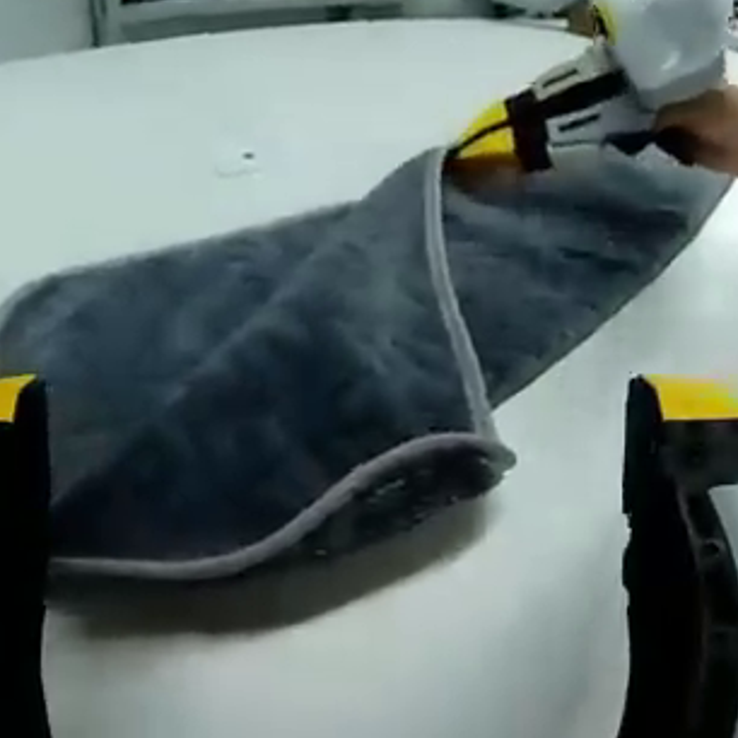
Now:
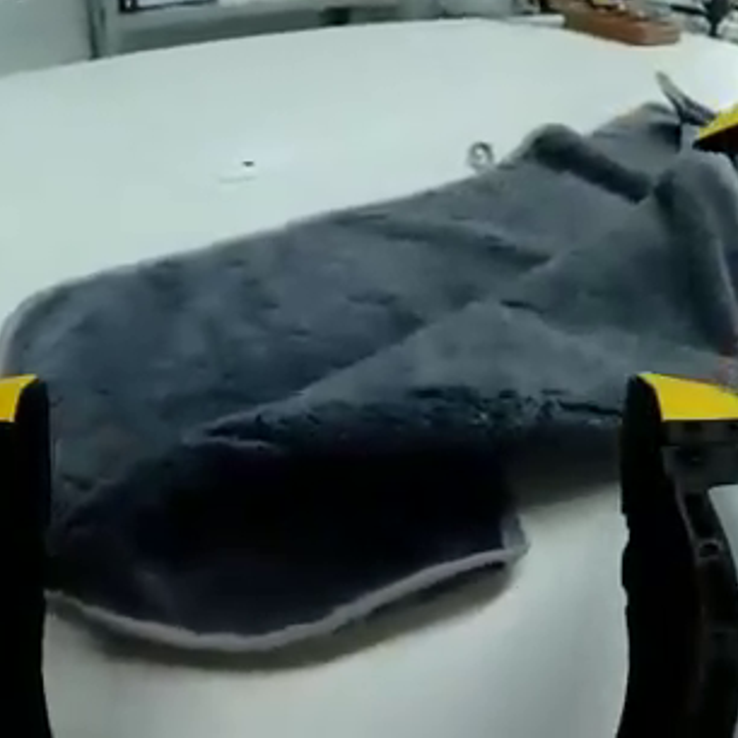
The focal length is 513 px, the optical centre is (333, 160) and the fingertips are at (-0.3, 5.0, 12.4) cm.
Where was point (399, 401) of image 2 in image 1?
[388, 398]
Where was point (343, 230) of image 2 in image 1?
[342, 226]
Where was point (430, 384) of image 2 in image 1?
[422, 382]
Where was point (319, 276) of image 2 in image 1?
[317, 272]
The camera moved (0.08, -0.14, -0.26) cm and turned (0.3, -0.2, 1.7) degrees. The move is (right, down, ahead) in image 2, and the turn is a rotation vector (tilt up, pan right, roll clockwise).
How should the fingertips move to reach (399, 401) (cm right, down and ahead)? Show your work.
In image 1: (388, 398)
Lens distortion: too large to triangulate
Estimated depth ≈ 13.2 cm
Right of the camera ≈ 1.9 cm
Down from the camera ≈ 6.8 cm
From the fingertips = (right, down, depth) - fingertips = (1.9, 6.8, 13.2) - (-0.3, 5.0, 12.4) = (2.2, 1.8, 0.8) cm
Between the fingers? maybe
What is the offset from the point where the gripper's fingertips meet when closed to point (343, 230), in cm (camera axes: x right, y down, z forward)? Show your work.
In image 1: (342, 226)
Lens distortion: small
With the camera's turn undone = (342, 226) rotated by (-0.3, 0.2, -1.7) degrees = (346, 228)
Disparity in x = 346 - 343 = 3 px, too small to triangulate
Estimated depth ≈ 30.5 cm
Right of the camera = (x - centre x) × depth / focal length = (343 - 333) × 30.5 / 513 = 0.6 cm
Down from the camera = (y - centre y) × depth / focal length = (230 - 160) × 30.5 / 513 = 4.2 cm
From the fingertips = (right, down, depth) - fingertips = (0.6, 4.2, 30.5) - (-0.3, 5.0, 12.4) = (0.9, -0.8, 18.1) cm
Between the fingers? no
